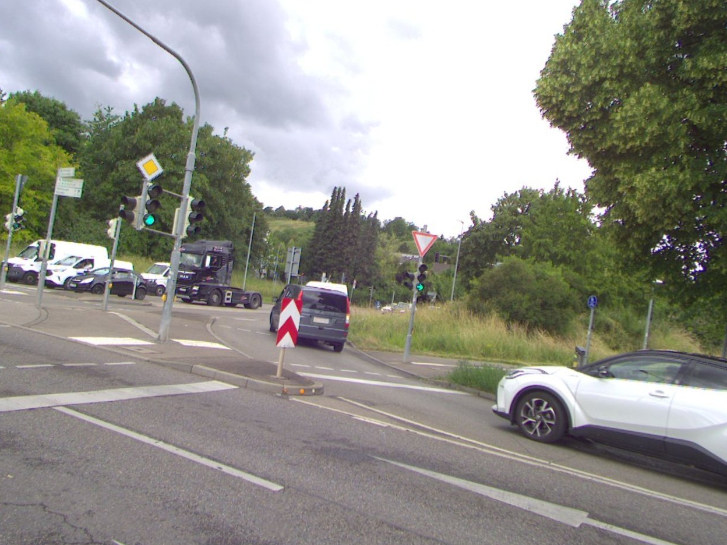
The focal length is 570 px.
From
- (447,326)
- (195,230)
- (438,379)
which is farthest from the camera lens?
(447,326)

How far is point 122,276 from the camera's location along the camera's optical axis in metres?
28.5

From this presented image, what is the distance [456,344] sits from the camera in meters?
22.7

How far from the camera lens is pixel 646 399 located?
290 inches

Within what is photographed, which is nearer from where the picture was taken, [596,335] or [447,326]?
[447,326]

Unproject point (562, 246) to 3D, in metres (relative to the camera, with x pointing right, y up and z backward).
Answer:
(11.46, 1.44, -34.23)

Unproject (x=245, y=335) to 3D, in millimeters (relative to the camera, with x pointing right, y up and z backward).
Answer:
(-3720, -1909, -17821)

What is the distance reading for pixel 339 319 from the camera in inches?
690

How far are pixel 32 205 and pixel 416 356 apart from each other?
38463mm

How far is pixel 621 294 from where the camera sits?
36.5 metres

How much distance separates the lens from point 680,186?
32.3 feet

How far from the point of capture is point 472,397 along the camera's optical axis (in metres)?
12.5

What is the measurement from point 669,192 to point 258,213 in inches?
2577

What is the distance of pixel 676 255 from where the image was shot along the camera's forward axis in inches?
482

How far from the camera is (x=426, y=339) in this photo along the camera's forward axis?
882 inches

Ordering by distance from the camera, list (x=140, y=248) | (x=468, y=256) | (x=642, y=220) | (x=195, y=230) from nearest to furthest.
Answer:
(x=642, y=220) → (x=195, y=230) → (x=468, y=256) → (x=140, y=248)

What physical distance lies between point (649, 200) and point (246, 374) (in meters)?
7.08

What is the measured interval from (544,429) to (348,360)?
8.69m

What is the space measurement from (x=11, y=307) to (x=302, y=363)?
8178 mm

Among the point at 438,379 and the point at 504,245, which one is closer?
the point at 438,379

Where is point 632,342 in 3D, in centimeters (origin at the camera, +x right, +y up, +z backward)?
(1281, -327, -2838)

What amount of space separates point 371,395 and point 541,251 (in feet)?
86.5
